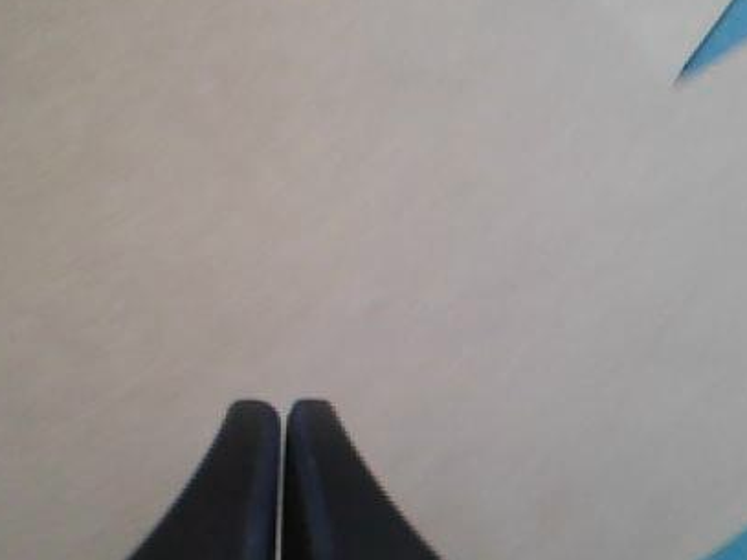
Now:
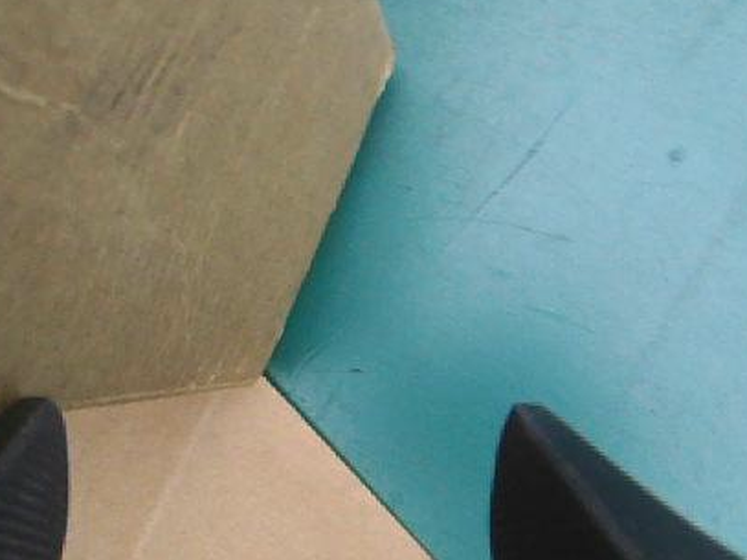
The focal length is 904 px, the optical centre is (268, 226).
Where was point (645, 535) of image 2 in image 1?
on the gripper
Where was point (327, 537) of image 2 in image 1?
[488, 100]
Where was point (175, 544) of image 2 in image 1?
[343, 144]
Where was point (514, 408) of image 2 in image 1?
on the gripper
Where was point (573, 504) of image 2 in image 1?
on the gripper
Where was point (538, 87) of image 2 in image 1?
out of view
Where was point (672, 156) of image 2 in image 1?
out of view
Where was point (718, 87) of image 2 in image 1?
out of view
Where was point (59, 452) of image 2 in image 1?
on the gripper
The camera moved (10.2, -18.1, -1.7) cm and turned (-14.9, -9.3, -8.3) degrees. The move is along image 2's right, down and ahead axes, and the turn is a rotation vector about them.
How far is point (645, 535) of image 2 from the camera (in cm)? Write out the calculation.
In image 1: it moves with the camera, so can't triangulate
Depth by eye ≈ 8.7 cm
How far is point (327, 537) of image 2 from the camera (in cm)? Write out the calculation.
In image 1: (488, 100)
Lens distortion: small
With the camera's turn undone = (488, 100) rotated by (14.9, 9.3, 8.3) degrees = (711, -119)
Shift in y = -119 - 537 = -656 px
Pixels from centre = -119 - 226 = -345 px
Depth = (focal length * move down - pixels from centre * move ahead) / shift = (904 * (-18.1) - (-345) * (-1.7)) / (-656) = (-16362.4 - 586.5) / (-656) = -16948.9 / (-656) = 25.8 cm
